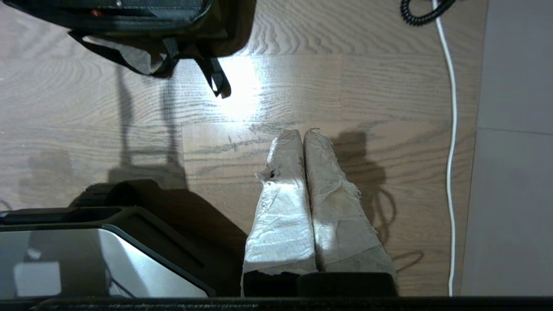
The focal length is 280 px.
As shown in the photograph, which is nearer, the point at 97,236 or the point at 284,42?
the point at 97,236

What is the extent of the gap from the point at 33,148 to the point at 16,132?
0.150 feet

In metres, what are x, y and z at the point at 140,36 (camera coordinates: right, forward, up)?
(-0.212, 0.430, 0.188)

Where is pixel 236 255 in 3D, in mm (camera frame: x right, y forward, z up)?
(-88, 606, -217)

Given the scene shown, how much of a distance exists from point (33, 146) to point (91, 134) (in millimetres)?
131

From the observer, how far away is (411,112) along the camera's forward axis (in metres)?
0.566

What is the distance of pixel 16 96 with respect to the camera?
568 mm

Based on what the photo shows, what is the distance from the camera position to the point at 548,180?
41.9cm

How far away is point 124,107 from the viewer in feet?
1.871

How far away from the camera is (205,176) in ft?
1.948

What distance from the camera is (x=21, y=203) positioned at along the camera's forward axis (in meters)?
0.608

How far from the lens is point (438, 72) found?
1.811ft

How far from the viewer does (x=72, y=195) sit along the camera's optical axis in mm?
603

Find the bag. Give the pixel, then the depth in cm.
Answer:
[129, 17], 39.0 cm

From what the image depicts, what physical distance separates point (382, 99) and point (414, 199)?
0.752ft

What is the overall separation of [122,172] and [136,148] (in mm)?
62

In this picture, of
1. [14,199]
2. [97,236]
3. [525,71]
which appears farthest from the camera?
[14,199]
